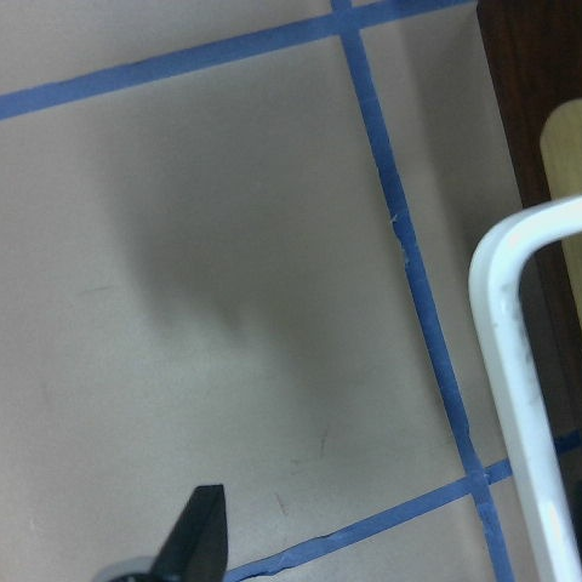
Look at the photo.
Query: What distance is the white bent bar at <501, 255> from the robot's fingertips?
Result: 77 millimetres
